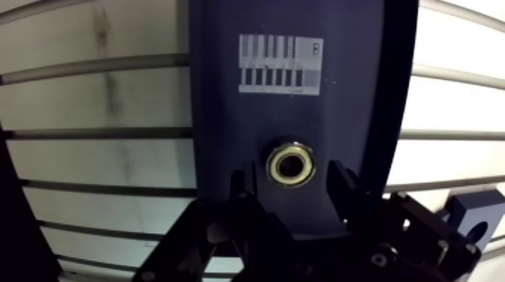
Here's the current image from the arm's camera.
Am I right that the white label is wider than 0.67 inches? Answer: Yep.
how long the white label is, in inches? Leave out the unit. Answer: 2.0
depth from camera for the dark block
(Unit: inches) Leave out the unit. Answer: 6.9
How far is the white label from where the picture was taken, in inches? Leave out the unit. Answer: 6.6
